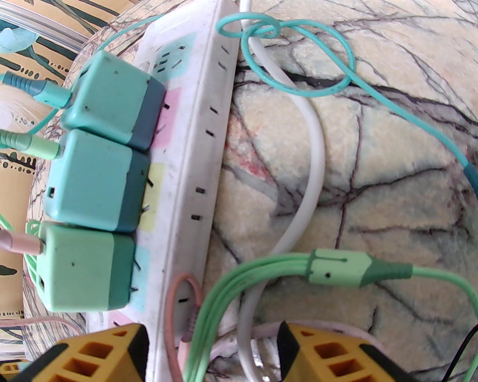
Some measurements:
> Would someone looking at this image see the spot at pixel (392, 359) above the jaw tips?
No
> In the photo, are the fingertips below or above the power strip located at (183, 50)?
Below
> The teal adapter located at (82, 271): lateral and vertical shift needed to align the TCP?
Left: 6.1 cm / up: 1.1 cm
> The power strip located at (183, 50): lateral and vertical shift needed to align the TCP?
Left: 2.1 cm / up: 10.0 cm
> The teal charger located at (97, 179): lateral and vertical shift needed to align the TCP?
Left: 5.3 cm / up: 4.4 cm
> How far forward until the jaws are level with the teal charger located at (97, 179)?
Approx. 3.4 cm
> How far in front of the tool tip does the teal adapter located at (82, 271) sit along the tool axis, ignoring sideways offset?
Approx. 1.1 cm
